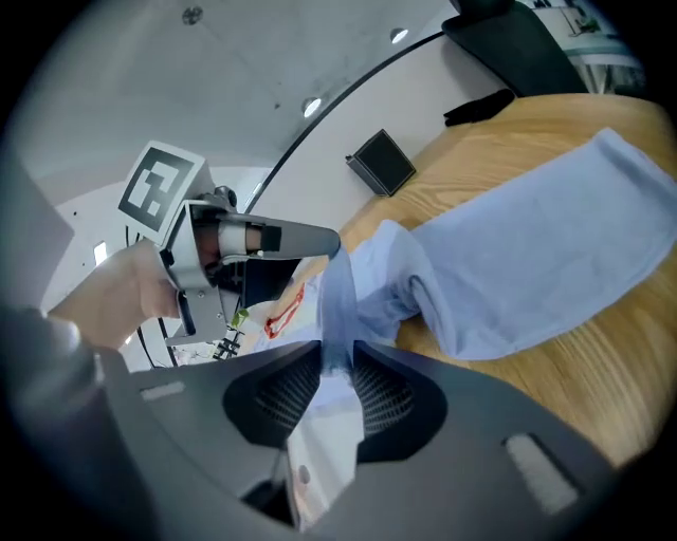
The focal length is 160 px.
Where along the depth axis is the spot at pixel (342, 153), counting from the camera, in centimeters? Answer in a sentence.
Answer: The estimated depth of the spot at pixel (342, 153) from the camera is 35.3 cm.
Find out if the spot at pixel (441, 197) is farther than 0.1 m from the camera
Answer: yes
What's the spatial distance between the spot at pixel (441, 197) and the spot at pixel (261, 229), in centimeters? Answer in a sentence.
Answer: The spot at pixel (441, 197) and the spot at pixel (261, 229) sit about 23.5 cm from each other.
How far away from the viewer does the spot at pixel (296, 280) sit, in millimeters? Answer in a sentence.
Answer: In camera coordinates, the spot at pixel (296, 280) has a depth of 493 mm.
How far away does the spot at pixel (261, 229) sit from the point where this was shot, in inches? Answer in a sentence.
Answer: The spot at pixel (261, 229) lies at roughly 4.4 in from the camera.
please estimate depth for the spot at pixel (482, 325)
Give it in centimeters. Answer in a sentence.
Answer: The depth of the spot at pixel (482, 325) is 8.5 cm.
